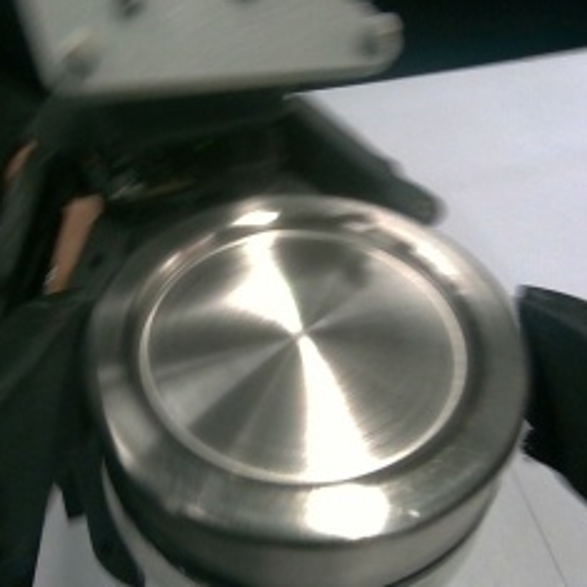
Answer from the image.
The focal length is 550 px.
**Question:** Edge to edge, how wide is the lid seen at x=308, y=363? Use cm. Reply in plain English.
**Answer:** A grasp on the lid seen at x=308, y=363 requires a jaw opening of about 6.2 centimeters.

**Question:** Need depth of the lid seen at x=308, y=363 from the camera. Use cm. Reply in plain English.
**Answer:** As far as I can tell, the lid seen at x=308, y=363 is 7.9 centimeters from the camera.

